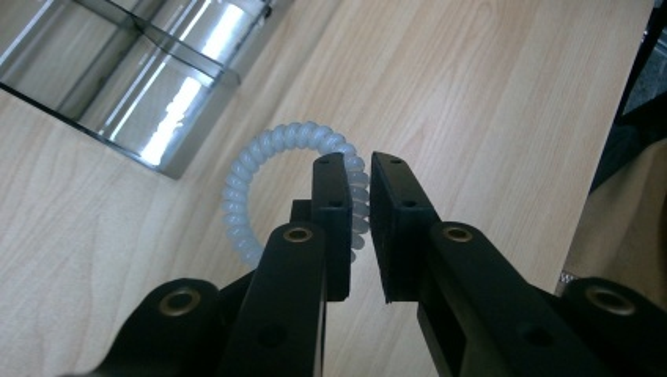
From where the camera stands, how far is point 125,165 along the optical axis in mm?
184

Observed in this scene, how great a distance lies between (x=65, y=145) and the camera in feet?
0.59

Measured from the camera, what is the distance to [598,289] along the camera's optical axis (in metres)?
0.06

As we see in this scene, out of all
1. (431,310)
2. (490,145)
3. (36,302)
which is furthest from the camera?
(490,145)

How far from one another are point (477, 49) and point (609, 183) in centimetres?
16.3

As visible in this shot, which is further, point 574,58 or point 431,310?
point 574,58

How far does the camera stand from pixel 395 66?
21.5 centimetres

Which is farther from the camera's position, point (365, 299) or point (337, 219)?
point (365, 299)

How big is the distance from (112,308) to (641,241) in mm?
336

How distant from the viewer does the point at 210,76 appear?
0.20m

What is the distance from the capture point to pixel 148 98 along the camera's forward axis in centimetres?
18.9

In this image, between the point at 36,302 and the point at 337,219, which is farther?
the point at 36,302

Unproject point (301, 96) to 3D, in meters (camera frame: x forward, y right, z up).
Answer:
(0.204, -0.019, 0.055)

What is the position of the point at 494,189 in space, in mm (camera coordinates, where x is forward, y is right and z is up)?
(215, 102, 0)

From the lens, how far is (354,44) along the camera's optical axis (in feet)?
0.70

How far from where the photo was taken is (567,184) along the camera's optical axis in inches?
8.81

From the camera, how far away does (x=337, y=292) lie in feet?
0.28

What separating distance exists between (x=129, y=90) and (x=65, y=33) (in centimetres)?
4.7

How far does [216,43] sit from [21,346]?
0.18m

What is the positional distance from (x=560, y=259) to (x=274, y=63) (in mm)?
217

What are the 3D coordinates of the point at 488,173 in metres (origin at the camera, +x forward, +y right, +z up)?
(0.216, 0.098, 0.010)

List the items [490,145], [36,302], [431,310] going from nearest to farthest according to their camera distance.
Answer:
1. [431,310]
2. [36,302]
3. [490,145]

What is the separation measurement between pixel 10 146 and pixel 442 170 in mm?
239
